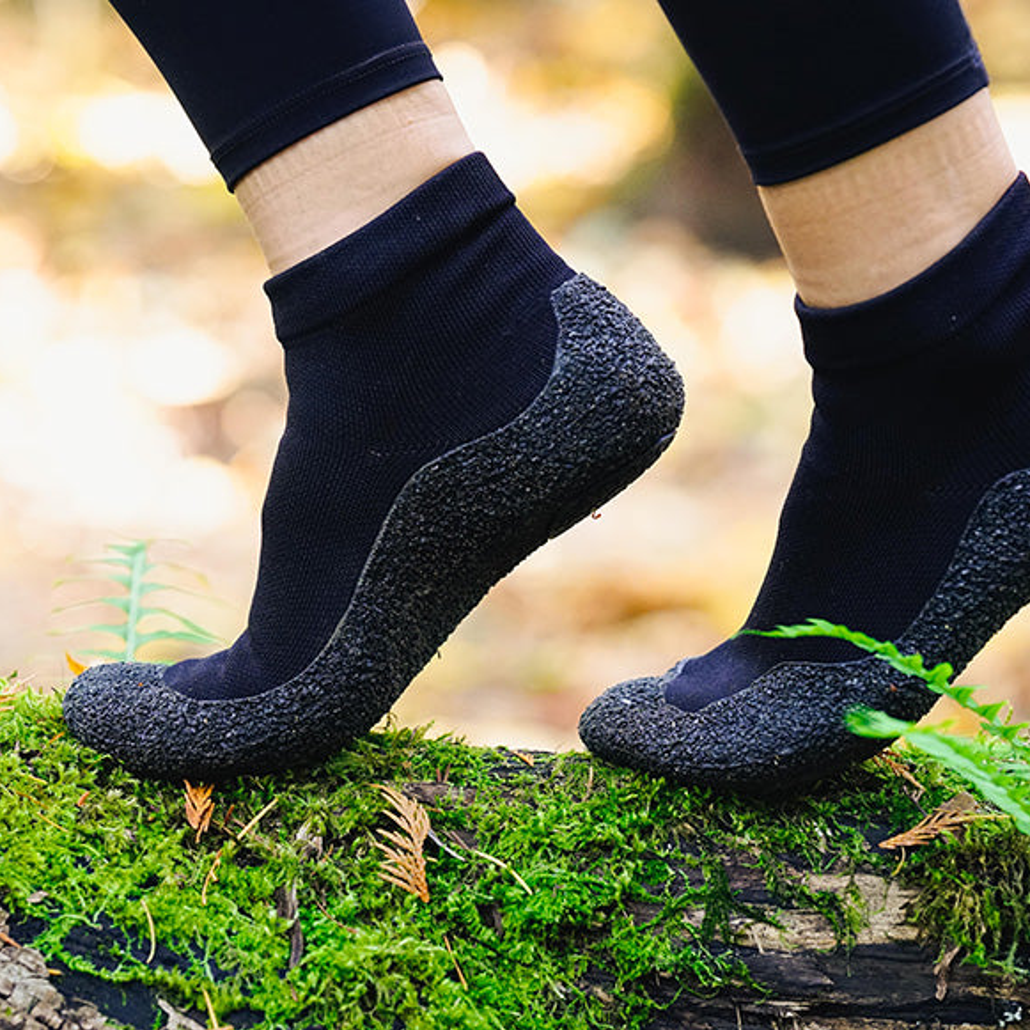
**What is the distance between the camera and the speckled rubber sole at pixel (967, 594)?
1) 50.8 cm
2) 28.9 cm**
1)

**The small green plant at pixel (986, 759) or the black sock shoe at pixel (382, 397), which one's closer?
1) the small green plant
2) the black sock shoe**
1)

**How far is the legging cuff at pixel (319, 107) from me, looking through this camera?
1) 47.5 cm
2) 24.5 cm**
1)

